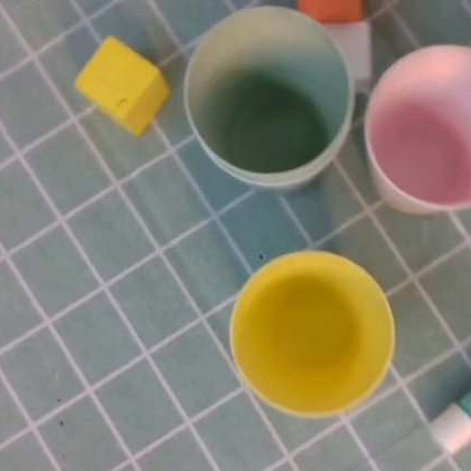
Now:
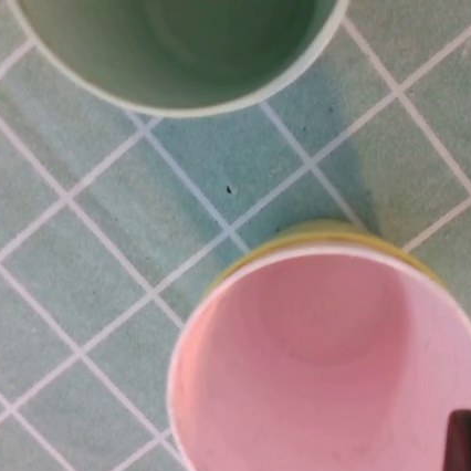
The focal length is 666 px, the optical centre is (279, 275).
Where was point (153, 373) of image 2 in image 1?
[192, 373]
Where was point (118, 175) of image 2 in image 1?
[194, 240]
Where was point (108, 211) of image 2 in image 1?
[183, 262]
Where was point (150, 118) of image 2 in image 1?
[219, 208]
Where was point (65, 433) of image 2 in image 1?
[124, 412]
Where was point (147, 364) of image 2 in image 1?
[190, 367]
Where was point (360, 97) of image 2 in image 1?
[346, 212]
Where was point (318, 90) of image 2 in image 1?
[322, 204]
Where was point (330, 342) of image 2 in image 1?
[315, 355]
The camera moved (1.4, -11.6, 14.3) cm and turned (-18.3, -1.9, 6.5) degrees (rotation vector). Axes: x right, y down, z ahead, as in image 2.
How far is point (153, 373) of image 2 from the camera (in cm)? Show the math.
In image 1: (192, 373)
Lens distortion: small
Without the rotation = (192, 373) rotated by (18.3, 1.9, -6.5) degrees = (214, 167)
Shift in y = 167 - 373 = -206 px
Pixels from centre = 167 - 275 = -108 px
Depth = (focal length * move down - pixels from centre * move ahead) / shift = (666 * (-11.6) - (-108) * 14.3) / (-206) = (-7725.6 - (-1544.4)) / (-206) = -6181.2 / (-206) = 30.0 cm
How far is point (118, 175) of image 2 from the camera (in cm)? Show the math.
In image 1: (194, 240)
Lens distortion: small
Without the rotation = (194, 240) rotated by (18.3, 1.9, -6.5) degrees = (195, 26)
Shift in y = 26 - 175 = -149 px
Pixels from centre = 26 - 275 = -249 px
Depth = (focal length * move down - pixels from centre * move ahead) / shift = (666 * (-11.6) - (-249) * 14.3) / (-149) = (-7725.6 - (-3560.7)) / (-149) = -4164.9 / (-149) = 28.0 cm
